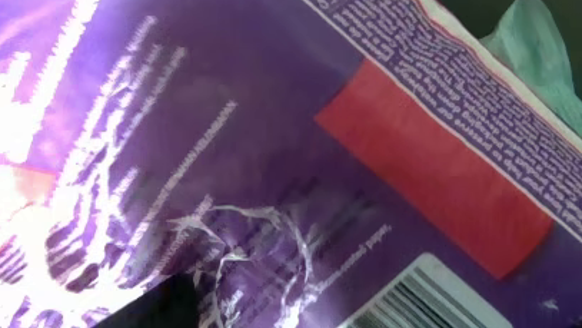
checking depth order, the spot at pixel 36,176 or the spot at pixel 491,174 nearer the camera?
The spot at pixel 491,174.
checking depth order, the spot at pixel 361,128 or the spot at pixel 50,85 nearer the camera?
The spot at pixel 361,128.
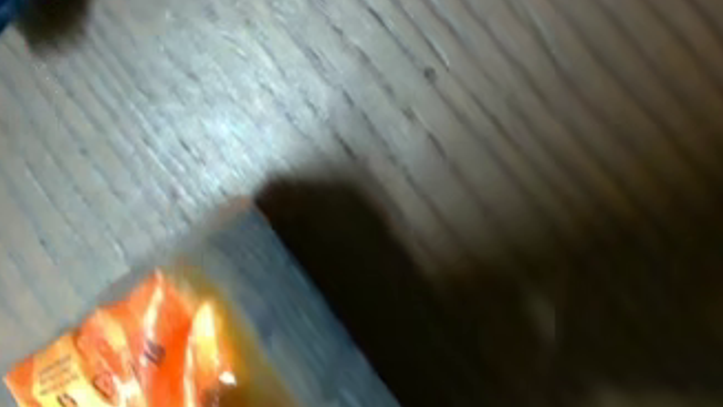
checking depth order, the spot at pixel 575,120 or the spot at pixel 129,213 nearer the camera?
The spot at pixel 575,120.
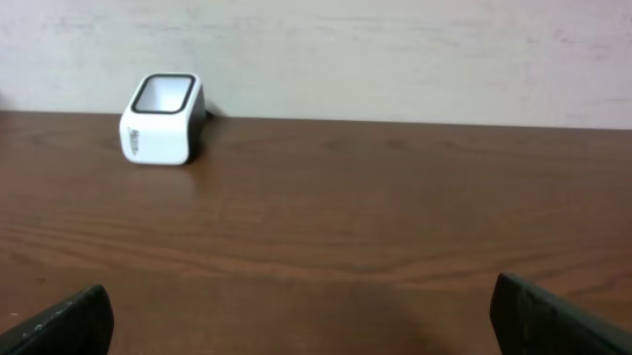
checking depth order, the spot at pixel 376,87 or the spot at pixel 288,298 nearer the camera?
The spot at pixel 288,298.
